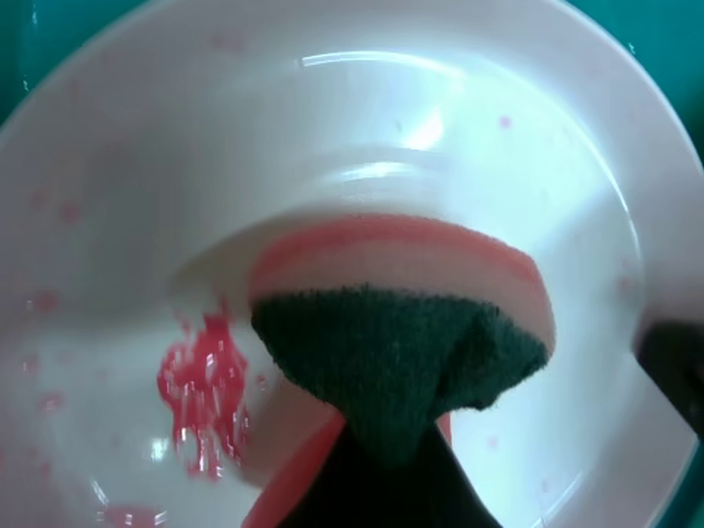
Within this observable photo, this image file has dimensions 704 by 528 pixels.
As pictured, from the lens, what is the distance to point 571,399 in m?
0.142

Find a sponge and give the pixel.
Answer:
(402, 330)

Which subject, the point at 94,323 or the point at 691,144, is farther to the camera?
the point at 691,144

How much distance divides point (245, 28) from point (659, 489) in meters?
0.187

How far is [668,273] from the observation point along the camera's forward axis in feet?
0.470

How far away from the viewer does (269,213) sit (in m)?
0.114

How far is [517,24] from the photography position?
0.381 feet

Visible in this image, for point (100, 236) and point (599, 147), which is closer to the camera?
point (100, 236)

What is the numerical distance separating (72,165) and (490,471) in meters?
0.136

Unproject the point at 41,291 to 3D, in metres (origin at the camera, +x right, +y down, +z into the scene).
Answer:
(-0.068, 0.006, 0.110)

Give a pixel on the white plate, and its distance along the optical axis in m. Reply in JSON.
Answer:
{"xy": [506, 132], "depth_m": 0.123}

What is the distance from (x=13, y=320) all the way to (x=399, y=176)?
93 mm

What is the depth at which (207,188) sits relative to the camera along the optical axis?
111 mm

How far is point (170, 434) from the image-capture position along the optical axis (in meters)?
0.122

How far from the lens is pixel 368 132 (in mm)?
116

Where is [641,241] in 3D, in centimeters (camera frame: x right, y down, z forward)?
(8.9, -0.7, 13.9)

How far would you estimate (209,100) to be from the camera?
0.351 feet

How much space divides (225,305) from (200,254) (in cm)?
1.3
